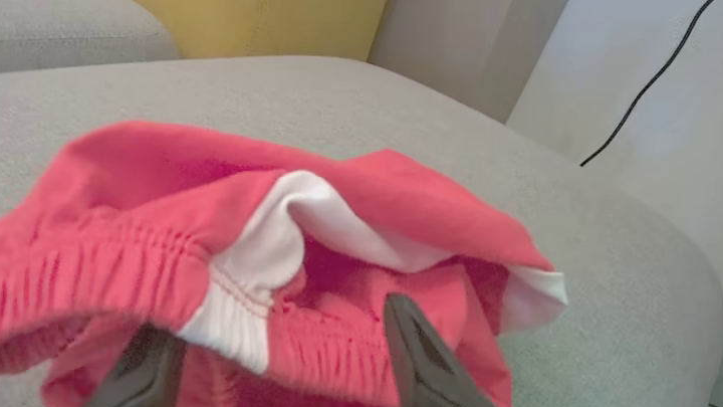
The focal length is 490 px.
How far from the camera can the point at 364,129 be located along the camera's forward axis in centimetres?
44.8

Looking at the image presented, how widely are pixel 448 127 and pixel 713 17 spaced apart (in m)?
0.584

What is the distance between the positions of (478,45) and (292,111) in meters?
0.501

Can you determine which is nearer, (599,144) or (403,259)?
(403,259)

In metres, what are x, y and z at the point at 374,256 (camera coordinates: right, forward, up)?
(0.004, 0.146, -0.016)

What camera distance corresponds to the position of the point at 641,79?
93.5 centimetres

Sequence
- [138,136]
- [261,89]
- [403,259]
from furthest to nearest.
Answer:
[261,89], [403,259], [138,136]

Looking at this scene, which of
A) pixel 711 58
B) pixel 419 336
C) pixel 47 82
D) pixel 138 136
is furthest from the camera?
pixel 711 58

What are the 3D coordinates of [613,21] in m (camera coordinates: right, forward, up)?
(0.420, 0.938, 0.303)

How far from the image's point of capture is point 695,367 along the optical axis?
1.150ft

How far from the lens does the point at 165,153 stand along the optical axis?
0.126 metres

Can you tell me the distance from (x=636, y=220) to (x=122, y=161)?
0.510 meters

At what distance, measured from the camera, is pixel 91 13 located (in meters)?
0.607

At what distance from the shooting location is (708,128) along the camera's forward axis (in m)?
0.899

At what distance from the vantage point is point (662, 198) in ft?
3.128

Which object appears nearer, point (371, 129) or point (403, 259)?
point (403, 259)

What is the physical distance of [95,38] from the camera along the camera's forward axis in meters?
0.591

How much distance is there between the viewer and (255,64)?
526mm

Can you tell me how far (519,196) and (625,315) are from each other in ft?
0.443

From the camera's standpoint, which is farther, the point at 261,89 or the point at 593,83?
the point at 593,83

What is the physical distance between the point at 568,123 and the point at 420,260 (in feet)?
3.096

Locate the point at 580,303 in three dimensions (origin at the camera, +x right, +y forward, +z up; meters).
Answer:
(0.145, 0.345, -0.068)

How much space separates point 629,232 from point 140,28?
62.1 cm
